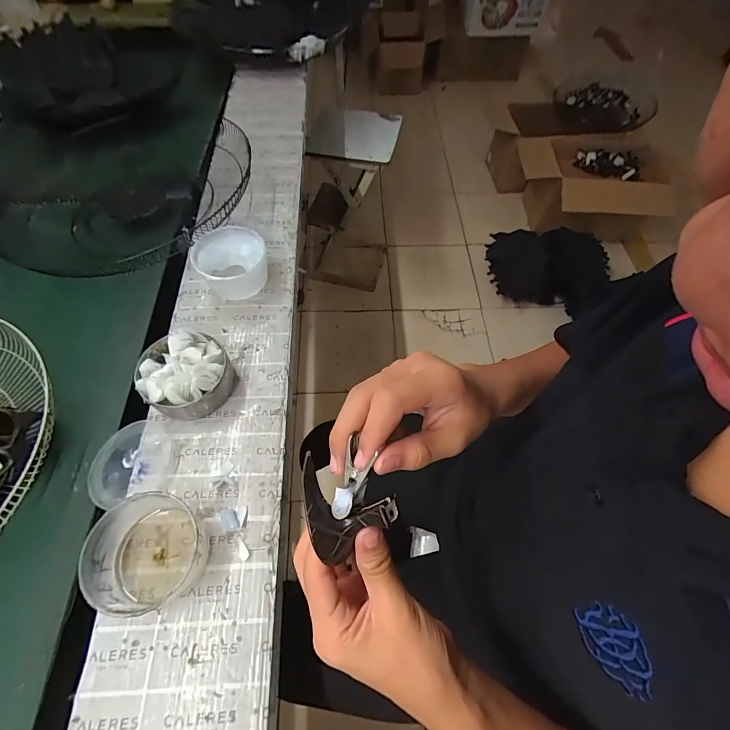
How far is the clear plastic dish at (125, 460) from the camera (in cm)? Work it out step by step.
Edges: (86, 479), (174, 448)
Physical span ≈ 12.5 cm
Apparent span = √((174 - 86)² + (479 - 448)²) = 93 px
Focal length ≈ 390 px
Depth = focal length × physical span / apparent span = 390 × 12.5 / 93 = 52.4 cm
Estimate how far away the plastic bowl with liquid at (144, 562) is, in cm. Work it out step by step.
Edges: (79, 555), (209, 555)
Physical span ≈ 14.5 cm
Apparent span = 209 - 79 = 130 px
Depth = focal length × physical span / apparent span = 390 × 14.5 / 130 = 43.5 cm
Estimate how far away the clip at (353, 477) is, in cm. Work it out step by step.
Edges: (359, 434), (337, 519)
Physical span ≈ 5.3 cm
Apparent span = √((359 - 337)² + (519 - 434)²) = 88 px
Depth = focal length × physical span / apparent span = 390 × 5.3 / 88 = 23.5 cm
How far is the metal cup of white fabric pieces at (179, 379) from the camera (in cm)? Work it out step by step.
Edges: (134, 374), (237, 374)
Physical span ≈ 14.4 cm
Apparent span = 237 - 134 = 103 px
Depth = focal length × physical span / apparent span = 390 × 14.4 / 103 = 54.5 cm
